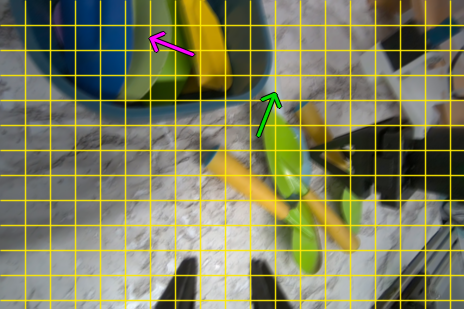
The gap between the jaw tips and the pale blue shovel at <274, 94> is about 199 mm.
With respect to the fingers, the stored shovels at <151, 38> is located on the left.
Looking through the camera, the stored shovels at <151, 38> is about 139 mm away.
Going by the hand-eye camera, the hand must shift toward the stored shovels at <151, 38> up.
